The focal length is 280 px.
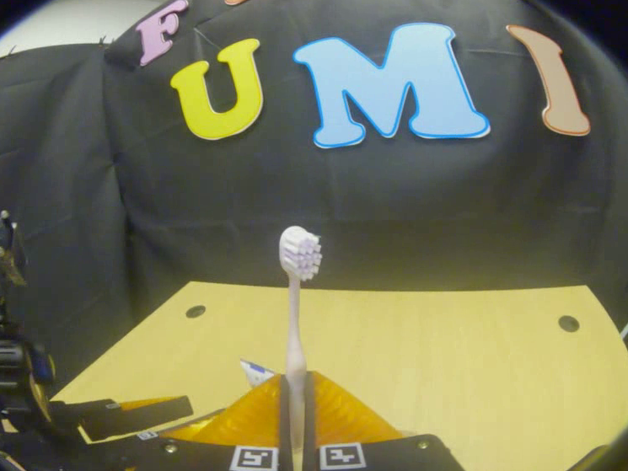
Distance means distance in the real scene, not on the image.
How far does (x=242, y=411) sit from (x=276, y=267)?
62.0 centimetres

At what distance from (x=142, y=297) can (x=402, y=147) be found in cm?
112.7

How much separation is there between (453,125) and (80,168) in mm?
1108

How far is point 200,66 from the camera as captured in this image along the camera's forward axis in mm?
534

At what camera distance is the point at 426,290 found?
56.1 centimetres

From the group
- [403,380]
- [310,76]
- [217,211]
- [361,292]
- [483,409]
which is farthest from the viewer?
[217,211]

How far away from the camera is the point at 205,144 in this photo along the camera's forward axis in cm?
62.9

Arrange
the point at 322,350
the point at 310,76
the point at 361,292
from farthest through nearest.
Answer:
the point at 361,292 > the point at 310,76 > the point at 322,350

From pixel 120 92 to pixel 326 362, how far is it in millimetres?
1129

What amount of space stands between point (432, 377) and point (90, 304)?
106.6 cm

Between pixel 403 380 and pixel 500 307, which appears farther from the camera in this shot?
pixel 500 307

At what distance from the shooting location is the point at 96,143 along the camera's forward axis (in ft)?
2.375

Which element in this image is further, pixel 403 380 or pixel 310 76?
pixel 310 76

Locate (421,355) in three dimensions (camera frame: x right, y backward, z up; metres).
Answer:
(0.174, -0.363, -0.209)

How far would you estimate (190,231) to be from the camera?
0.777 metres

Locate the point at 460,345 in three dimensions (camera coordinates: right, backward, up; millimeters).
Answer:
(246, -365, -196)

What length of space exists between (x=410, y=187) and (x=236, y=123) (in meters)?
0.422

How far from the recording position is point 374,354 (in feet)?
1.274

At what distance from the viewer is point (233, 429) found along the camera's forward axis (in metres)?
0.075

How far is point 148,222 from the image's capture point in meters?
0.844

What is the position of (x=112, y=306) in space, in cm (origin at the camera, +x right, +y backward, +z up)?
(-77.9, -80.3, -29.2)

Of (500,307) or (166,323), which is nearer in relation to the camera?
(500,307)

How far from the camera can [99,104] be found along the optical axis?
2.271ft
